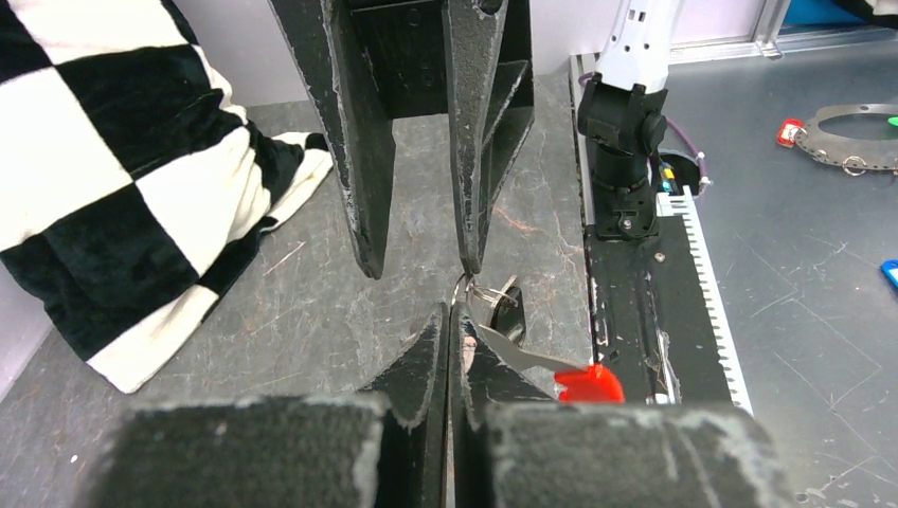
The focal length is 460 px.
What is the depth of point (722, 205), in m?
0.54
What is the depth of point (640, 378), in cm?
43.6
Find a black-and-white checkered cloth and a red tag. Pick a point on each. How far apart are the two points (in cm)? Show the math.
Black-and-white checkered cloth: at (147, 184), depth ≈ 52.6 cm
Red tag: at (793, 124), depth ≈ 58.5 cm
Offset across the image ≈ 79.9 cm
Depth offset = 58.5 − 52.6 = 5.9 cm
Total distance = √(offset across the image² + depth offset²) = √(79.9² + 5.9²) = 80.1 cm
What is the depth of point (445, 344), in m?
0.11
